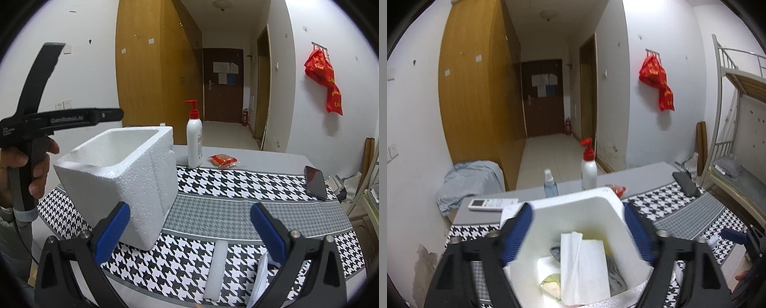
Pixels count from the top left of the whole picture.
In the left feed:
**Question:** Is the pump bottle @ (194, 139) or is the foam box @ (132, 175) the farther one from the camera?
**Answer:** pump bottle

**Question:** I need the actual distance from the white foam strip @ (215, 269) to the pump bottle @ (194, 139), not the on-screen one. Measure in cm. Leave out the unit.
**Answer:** 32.2

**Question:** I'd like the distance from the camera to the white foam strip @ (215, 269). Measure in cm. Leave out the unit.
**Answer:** 17.4

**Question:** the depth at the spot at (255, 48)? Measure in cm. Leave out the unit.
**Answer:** 204.8

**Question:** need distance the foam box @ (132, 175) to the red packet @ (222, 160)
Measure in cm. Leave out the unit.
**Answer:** 32.7

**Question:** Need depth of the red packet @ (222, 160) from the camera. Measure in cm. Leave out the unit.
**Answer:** 43.8

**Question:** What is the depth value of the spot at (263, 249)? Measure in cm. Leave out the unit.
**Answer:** 19.9

